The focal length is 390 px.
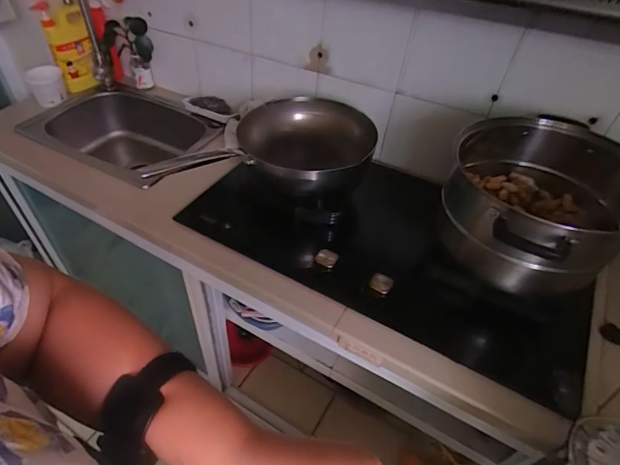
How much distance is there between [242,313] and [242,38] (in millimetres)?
706

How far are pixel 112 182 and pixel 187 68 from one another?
0.469 m

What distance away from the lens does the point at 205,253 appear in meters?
0.775

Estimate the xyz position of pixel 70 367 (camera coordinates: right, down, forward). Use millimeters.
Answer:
(-163, 92, 246)

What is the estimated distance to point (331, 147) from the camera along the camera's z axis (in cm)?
93.6

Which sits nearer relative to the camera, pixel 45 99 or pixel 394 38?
pixel 394 38

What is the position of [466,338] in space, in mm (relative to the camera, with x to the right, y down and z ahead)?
(317, 223, 839)

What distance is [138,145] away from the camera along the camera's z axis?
4.107ft

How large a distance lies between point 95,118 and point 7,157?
11.54 inches

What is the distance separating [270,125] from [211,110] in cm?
24.4

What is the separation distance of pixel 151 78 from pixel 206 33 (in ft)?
0.853

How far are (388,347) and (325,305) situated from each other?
0.422 feet

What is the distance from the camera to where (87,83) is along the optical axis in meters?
1.170

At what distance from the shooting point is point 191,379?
0.265 meters

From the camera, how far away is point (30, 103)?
1.203m

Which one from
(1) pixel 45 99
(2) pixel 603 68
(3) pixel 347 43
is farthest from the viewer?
(1) pixel 45 99

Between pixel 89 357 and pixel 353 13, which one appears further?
pixel 353 13

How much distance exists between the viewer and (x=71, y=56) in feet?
3.657

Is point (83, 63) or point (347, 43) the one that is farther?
point (83, 63)

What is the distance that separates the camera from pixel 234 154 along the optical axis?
2.512 ft

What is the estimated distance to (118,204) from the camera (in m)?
0.863

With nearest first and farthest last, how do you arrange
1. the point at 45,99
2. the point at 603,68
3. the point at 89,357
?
the point at 89,357, the point at 603,68, the point at 45,99

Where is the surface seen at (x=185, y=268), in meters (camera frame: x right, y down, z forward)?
(-0.284, 0.082, 0.850)
